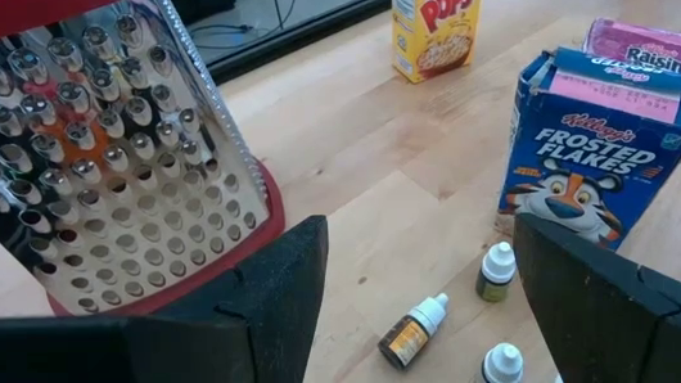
1. The grater lands on which side, right or left, if the image is flipped side-to-side?
right
2. Is a right pan the correct fix for the blue carton at (x=605, y=112) being off-centre?
yes
3. Using the usual image convention with the origin at the top-left corner, which has a greater row index: the grater or the small bottle at (x=411, y=332)?
the small bottle
4. A vertical line sweeps across the photo from right to left. Which does it reach last, the grater or the small bottle at (x=411, y=332)?
the grater
5. In a y-up frame laid over the photo, is the y component of the offset vector from the small bottle at (x=411, y=332) toward the grater positive or negative?
positive
